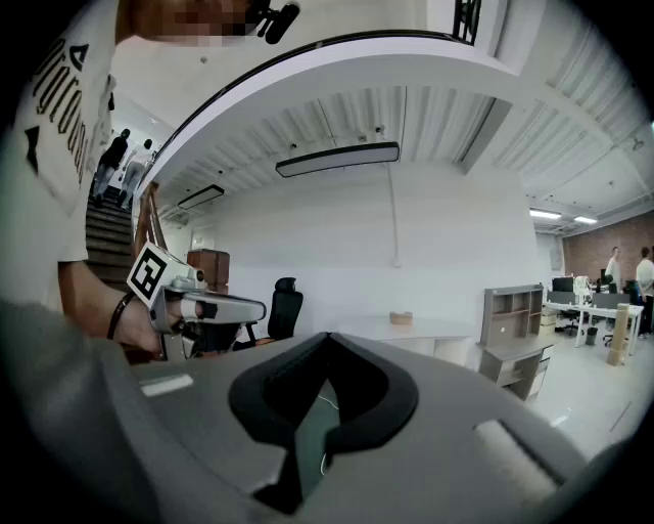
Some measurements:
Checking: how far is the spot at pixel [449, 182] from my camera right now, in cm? 142.5 cm.
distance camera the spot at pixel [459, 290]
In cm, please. 131.0 cm.
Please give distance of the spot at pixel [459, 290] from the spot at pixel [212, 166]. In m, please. 3.336 m.
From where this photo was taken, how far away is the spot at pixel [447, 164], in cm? 144.0 cm.
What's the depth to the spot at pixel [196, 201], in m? 1.903 m.
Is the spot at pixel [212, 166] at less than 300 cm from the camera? Yes.
